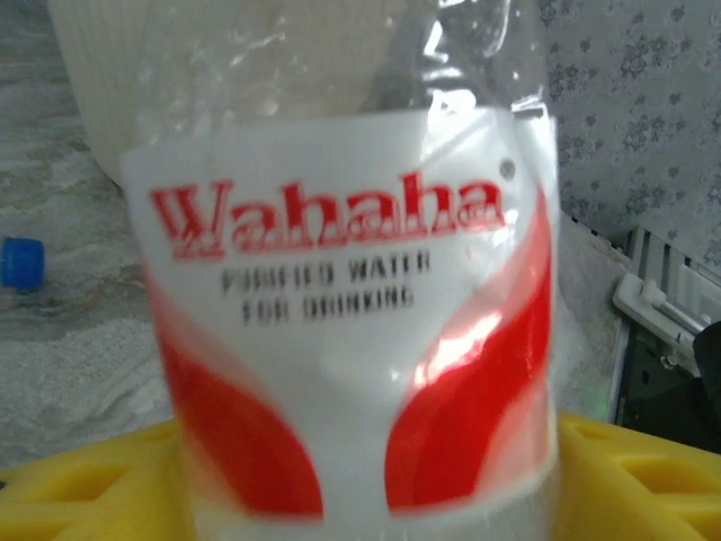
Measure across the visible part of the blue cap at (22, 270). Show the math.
Physical span ≈ 3.2 cm
Opposite edges: (22, 238), (22, 291)
Span in the image = 291 - 238 = 53 px
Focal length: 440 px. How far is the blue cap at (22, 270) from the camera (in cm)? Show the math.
Distance from the camera = focal length × physical span / span in the image = 440 × 3.2 / 53 = 26.6 cm
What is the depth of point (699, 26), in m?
0.443
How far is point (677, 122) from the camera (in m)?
0.496
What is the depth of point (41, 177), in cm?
33.5
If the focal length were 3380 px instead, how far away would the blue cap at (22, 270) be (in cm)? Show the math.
Distance from the camera = focal length × physical span / span in the image = 3380 × 3.2 / 53 = 204.1 cm
